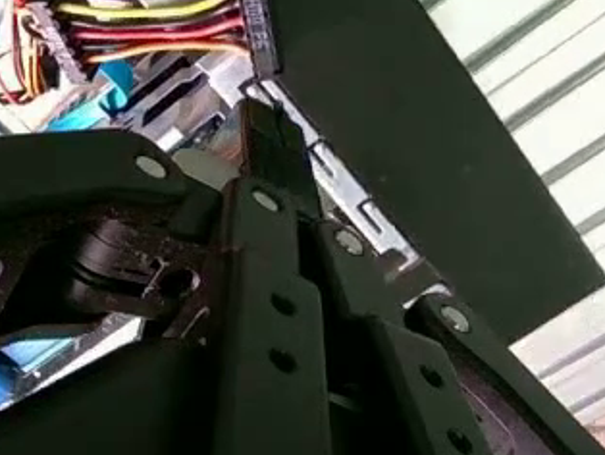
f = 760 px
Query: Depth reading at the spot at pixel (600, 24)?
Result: 14.8 in
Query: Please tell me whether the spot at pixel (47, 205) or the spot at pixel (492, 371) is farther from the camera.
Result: the spot at pixel (492, 371)
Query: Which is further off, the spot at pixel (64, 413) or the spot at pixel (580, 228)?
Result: the spot at pixel (580, 228)
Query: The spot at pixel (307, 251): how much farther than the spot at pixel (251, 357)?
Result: 1.8 in
